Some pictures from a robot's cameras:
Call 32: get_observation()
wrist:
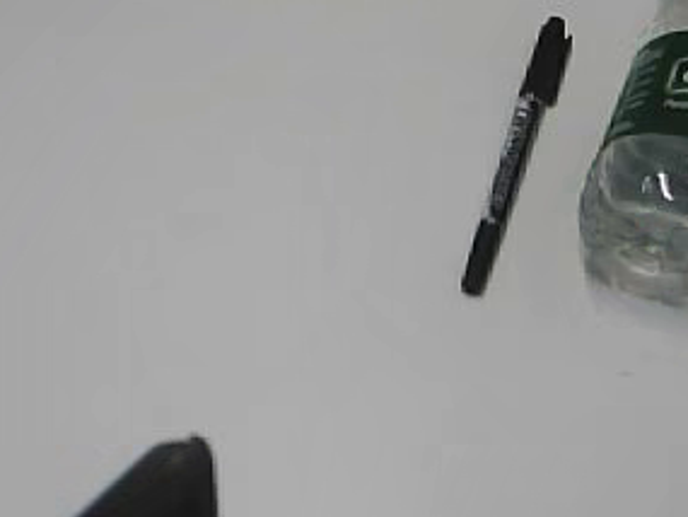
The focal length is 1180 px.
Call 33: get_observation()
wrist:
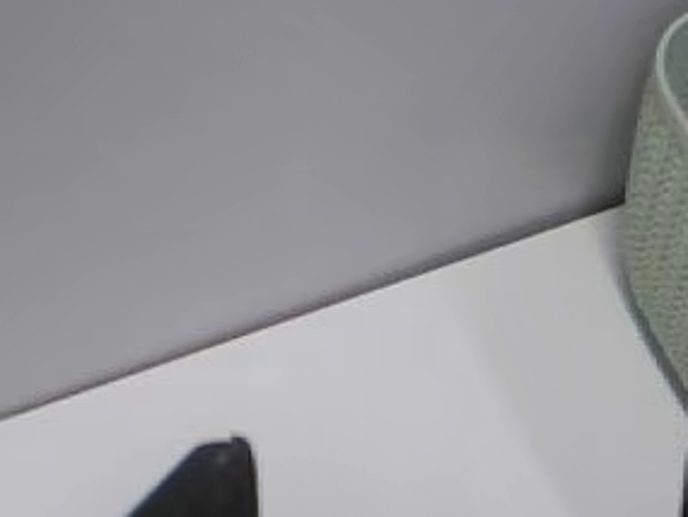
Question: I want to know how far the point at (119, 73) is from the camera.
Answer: About 10.3 inches

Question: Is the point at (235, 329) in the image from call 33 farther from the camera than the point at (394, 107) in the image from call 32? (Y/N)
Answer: N

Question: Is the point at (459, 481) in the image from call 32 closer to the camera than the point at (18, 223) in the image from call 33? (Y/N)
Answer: N

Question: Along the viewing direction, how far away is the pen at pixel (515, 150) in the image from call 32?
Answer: About 17.5 inches

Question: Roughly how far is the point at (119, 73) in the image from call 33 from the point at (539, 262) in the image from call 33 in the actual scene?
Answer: About 6.8 inches

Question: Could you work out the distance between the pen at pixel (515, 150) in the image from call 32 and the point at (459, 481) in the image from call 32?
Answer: About 5.3 inches

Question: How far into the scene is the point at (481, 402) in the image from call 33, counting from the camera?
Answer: About 13.9 inches

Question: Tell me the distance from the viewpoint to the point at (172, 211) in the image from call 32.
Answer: About 17.8 inches

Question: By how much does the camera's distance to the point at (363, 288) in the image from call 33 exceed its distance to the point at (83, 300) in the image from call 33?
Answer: About 2.3 inches

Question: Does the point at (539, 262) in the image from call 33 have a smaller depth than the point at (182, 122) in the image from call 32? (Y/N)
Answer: Y

